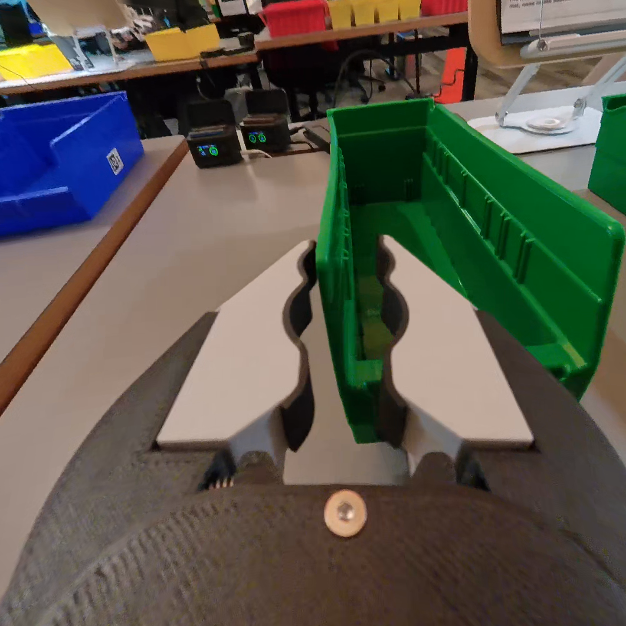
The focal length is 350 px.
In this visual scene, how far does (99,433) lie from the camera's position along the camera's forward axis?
7.2 centimetres

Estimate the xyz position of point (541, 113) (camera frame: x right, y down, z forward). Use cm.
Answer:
(40.5, -35.3, 53.9)

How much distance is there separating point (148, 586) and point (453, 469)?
46 millimetres

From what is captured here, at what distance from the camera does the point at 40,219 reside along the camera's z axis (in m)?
0.484

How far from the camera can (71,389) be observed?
30.6 cm

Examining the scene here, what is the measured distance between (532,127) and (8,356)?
719mm

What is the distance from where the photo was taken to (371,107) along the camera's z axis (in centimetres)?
31.1

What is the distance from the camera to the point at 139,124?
181.3 centimetres

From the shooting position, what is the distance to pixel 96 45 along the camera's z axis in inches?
69.31

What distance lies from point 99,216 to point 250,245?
246 mm

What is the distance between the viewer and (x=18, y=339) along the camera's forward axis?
13.62 inches

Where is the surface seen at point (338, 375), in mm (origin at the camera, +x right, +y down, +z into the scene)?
(11, 22, 135)

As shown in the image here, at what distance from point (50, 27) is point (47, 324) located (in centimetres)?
189.2

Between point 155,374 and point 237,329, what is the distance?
20mm

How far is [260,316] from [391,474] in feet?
0.537

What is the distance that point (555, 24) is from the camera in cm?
35.1

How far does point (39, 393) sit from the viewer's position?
1.013 ft

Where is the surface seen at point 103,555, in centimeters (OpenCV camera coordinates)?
(-2.8, 3.2, 5.5)
